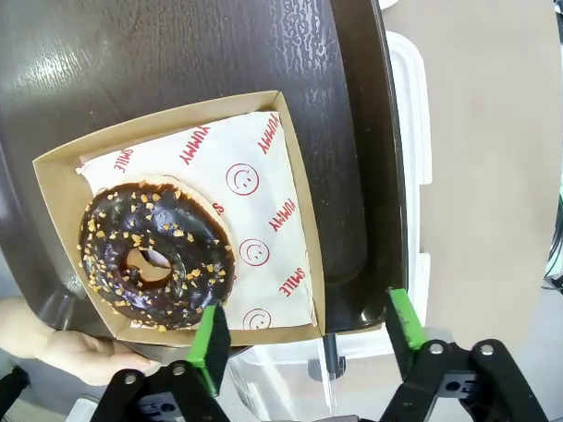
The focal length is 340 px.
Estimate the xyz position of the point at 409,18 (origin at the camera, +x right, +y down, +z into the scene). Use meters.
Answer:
(0.148, -0.223, 0.323)

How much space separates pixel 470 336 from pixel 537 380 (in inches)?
91.38

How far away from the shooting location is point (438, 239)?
1.418ft

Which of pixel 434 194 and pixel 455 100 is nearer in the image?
pixel 455 100

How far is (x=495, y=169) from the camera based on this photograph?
1.268 feet

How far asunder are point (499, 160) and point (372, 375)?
42.4cm

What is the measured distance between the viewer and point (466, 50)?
13.00 inches

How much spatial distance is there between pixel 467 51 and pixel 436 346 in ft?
1.24

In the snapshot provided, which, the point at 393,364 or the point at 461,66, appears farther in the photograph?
the point at 393,364

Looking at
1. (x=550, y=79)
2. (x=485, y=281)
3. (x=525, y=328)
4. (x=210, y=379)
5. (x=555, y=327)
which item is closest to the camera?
(x=210, y=379)

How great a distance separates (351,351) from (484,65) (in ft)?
1.49

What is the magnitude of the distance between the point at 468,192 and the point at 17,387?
3.80 m

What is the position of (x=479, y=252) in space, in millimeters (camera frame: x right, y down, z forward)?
(295, 62, 437)

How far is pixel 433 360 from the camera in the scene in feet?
0.30

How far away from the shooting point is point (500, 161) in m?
0.38

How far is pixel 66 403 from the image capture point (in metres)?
2.37

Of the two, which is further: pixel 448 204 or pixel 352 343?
pixel 352 343

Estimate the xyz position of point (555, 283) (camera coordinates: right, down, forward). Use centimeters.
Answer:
(145.6, 38.1, 132.1)

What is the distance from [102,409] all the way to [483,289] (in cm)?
54.5

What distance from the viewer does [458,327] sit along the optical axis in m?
0.50

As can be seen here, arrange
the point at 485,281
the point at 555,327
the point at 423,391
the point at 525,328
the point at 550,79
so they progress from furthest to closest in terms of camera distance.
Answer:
the point at 555,327 > the point at 525,328 > the point at 485,281 > the point at 550,79 > the point at 423,391

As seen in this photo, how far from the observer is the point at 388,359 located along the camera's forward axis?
0.53 m

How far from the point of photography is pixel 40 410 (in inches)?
101.93
